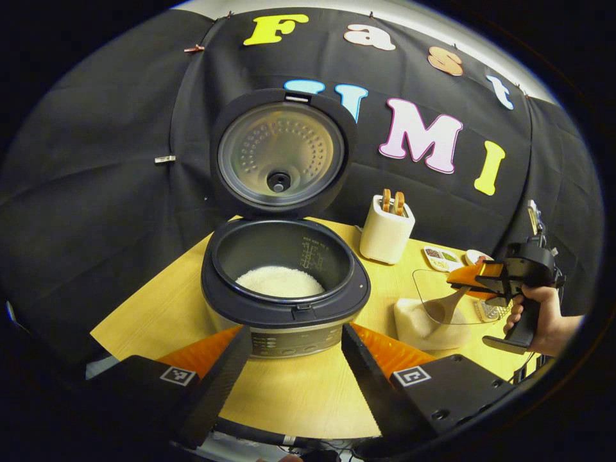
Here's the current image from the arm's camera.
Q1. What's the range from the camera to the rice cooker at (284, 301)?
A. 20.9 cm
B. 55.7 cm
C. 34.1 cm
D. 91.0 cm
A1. A. 20.9 cm

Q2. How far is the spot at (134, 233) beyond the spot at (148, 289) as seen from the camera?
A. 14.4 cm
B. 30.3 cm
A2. B. 30.3 cm

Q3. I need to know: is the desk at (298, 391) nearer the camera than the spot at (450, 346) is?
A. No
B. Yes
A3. B. Yes

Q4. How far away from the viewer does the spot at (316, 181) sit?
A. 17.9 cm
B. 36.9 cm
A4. B. 36.9 cm

